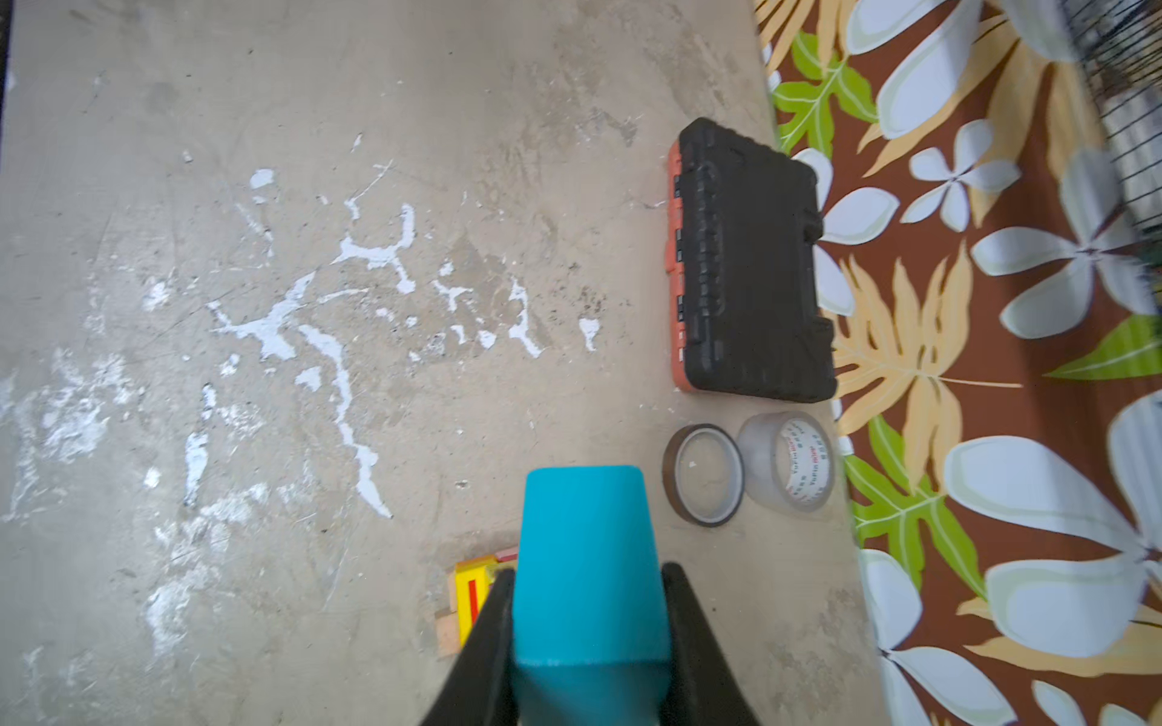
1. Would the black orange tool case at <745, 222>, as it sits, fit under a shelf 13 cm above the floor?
yes
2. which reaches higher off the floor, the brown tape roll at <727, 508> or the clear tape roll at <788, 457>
the clear tape roll
